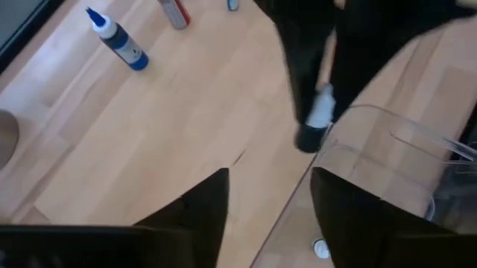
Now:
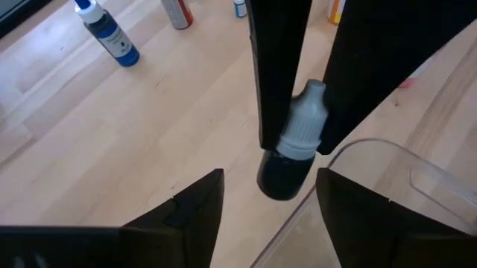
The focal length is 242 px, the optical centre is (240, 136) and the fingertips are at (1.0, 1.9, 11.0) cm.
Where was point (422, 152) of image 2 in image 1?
[400, 110]
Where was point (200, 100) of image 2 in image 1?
[210, 90]
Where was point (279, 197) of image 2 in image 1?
[308, 150]
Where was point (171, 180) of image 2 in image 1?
[199, 162]
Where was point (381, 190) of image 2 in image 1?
[373, 142]
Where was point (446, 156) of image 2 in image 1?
[419, 110]
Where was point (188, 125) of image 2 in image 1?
[204, 114]
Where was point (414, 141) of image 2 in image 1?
[392, 101]
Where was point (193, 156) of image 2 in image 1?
[214, 140]
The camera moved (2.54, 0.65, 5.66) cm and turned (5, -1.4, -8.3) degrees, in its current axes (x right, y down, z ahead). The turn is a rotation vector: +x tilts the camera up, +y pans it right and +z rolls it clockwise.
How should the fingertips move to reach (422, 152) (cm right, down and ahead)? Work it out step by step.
Same point in image 1: (400, 110)
Lens distortion: small
Without the rotation = (400, 110) rotated by (-5, 1.4, 8.3) degrees = (409, 155)
Shift in x = 409 - 422 = -13 px
Pixels from centre = 409 - 240 = 169 px
Depth = (focal length * move right - pixels from centre * move ahead) / shift = (242 * 2.54 - 169 * 5.66) / (-13) = (614.68 - 956.54) / (-13) = -341.86 / (-13) = 26.3 cm
Right of the camera ≈ 20.0 cm
Down from the camera ≈ 1.8 cm
Offset = (right, down, depth) - fingertips = (20.0, 1.8, 26.3) - (1.0, 1.9, 11.0) = (19.0, -0.1, 15.3) cm
Between the fingers? no
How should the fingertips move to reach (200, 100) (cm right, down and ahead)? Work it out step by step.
Same point in image 1: (210, 90)
Lens distortion: small
Without the rotation = (210, 90) rotated by (-5, 1.4, 8.3) degrees = (222, 108)
Shift in x = 222 - 200 = 22 px
Pixels from centre = 222 - 240 = -18 px
Depth = (focal length * move right - pixels from centre * move ahead) / shift = (242 * 2.54 - (-18) * 5.66) / 22 = (614.68 - (-101.88)) / 22 = 716.56 / 22 = 32.6 cm
Right of the camera = (x - centre x) * depth / focal length = (200 - 240) * 32.6 / 242 = -5.4 cm
Down from the camera = (y - centre y) * depth / focal length = (100 - 136) * 32.6 / 242 = -4.8 cm
Offset = (right, down, depth) - fingertips = (-5.4, -4.8, 32.6) - (1.0, 1.9, 11.0) = (-6.4, -6.7, 21.6) cm
Between the fingers? no
